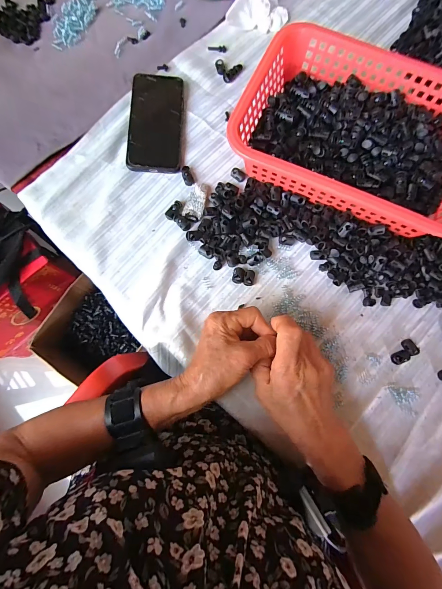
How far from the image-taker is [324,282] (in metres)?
0.372

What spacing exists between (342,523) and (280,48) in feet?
1.815

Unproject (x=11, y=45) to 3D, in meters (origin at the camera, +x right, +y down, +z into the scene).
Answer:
(-0.330, -0.393, 0.447)

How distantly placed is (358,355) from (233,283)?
17.9 centimetres

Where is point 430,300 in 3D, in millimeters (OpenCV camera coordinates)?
(262, 8, 355)

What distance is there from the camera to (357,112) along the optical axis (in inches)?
14.06

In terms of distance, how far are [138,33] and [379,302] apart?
550 mm

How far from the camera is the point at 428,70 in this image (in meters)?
0.349

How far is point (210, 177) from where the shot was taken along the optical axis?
15.92 inches

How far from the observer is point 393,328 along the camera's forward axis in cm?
35.8

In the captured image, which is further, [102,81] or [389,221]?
[102,81]

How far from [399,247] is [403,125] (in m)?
0.155

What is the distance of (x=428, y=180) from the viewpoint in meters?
0.339

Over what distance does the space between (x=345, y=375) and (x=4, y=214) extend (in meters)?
0.716

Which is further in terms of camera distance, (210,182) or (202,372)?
(210,182)

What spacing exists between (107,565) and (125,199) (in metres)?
0.375

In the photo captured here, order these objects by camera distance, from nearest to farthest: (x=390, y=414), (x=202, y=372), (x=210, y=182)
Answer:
1. (x=202, y=372)
2. (x=390, y=414)
3. (x=210, y=182)

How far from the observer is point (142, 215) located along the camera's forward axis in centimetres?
39.3

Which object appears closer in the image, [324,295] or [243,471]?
[243,471]

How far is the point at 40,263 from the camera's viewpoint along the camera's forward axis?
60.1 cm

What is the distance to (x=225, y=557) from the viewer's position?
18.0 cm

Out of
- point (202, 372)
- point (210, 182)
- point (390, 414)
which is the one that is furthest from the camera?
point (210, 182)

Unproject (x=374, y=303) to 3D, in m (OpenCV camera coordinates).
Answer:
(0.192, 0.012, 0.355)
